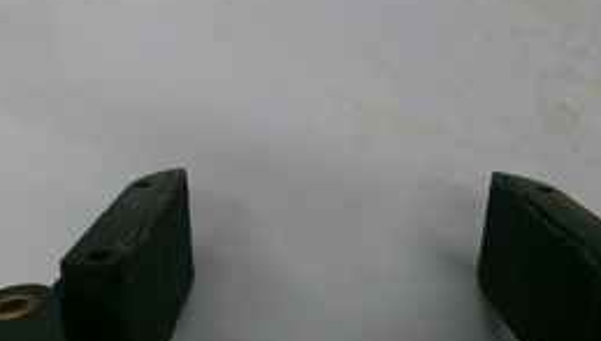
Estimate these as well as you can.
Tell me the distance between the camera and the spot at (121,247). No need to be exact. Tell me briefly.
Its depth is about 7 cm.

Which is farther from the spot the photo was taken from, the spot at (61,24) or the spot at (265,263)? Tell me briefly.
The spot at (61,24) sits farther back.

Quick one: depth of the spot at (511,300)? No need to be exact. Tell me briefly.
It's roughly 8 cm from the lens.

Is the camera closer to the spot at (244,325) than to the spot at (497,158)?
Yes

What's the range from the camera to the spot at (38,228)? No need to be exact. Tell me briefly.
The camera is 11 cm from the spot at (38,228).

